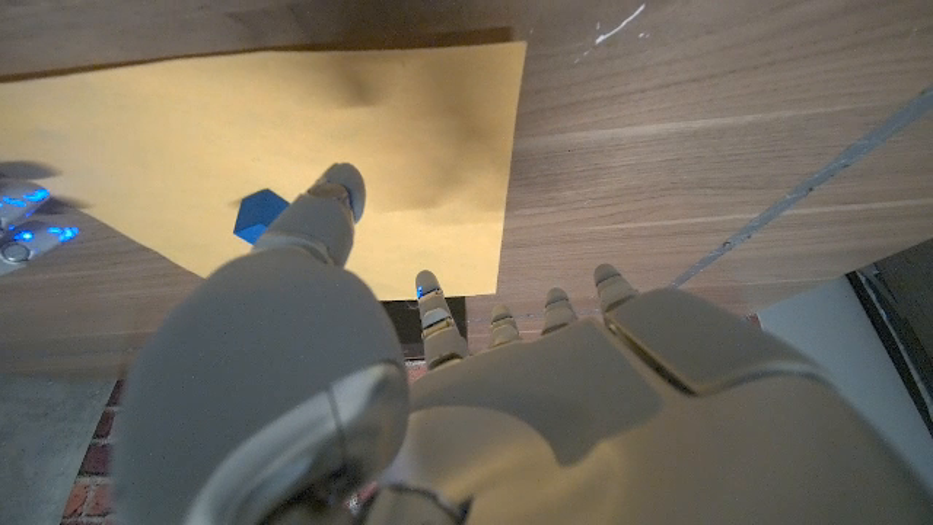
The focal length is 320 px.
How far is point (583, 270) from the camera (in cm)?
36.7
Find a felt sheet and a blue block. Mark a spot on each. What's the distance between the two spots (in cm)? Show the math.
Felt sheet: at (219, 131), depth ≈ 17.7 cm
Blue block: at (258, 216), depth ≈ 21.7 cm
Offset across the image ≈ 3.6 cm
Depth offset = 21.7 − 17.7 = 4.0 cm
Total distance = √(offset across the image² + depth offset²) = √(3.6² + 4.0²) = 5.4 cm
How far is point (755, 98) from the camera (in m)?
0.18
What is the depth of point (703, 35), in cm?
14.5
